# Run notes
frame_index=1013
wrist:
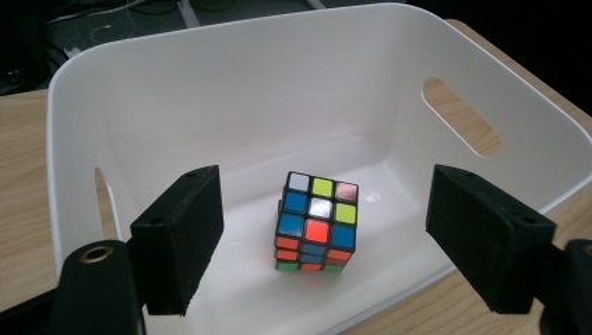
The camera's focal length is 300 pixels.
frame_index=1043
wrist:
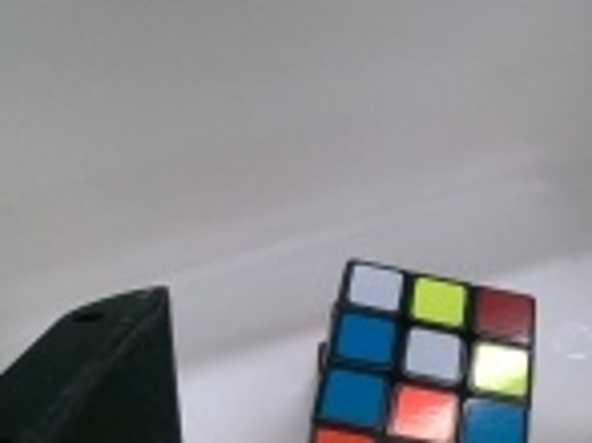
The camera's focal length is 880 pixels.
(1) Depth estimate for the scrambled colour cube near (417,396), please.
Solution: Around 22.2 cm.
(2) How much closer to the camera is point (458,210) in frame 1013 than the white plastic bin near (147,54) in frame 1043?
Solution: 16.5 cm.
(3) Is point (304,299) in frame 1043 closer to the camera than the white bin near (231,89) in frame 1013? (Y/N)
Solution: N.
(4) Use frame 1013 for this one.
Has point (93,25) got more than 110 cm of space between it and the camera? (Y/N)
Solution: Y.
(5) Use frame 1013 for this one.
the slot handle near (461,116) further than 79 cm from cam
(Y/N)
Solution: N.
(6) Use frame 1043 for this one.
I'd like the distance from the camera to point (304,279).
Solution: Around 31.4 cm.
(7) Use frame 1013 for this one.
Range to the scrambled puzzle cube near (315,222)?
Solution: Around 21.4 cm.
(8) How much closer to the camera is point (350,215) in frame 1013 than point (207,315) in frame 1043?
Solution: 8.2 cm.
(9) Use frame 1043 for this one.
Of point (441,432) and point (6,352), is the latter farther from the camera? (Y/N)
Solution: Y.
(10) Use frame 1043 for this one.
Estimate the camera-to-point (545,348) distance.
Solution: Around 30.4 cm.
